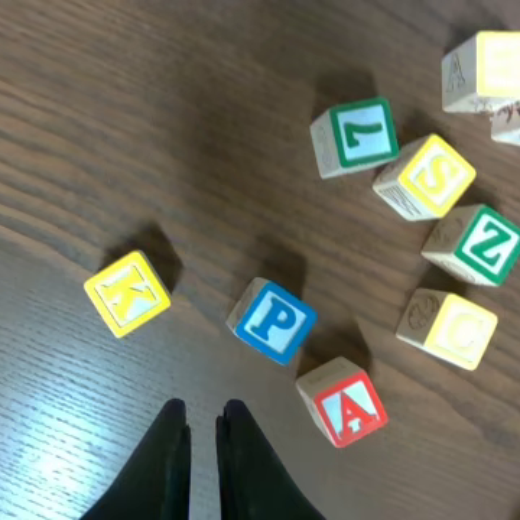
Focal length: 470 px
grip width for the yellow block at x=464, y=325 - 2.9 cm
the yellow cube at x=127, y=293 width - 3.1 cm
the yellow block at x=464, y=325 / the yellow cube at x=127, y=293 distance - 16.4 cm
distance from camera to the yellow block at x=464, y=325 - 22.8 cm
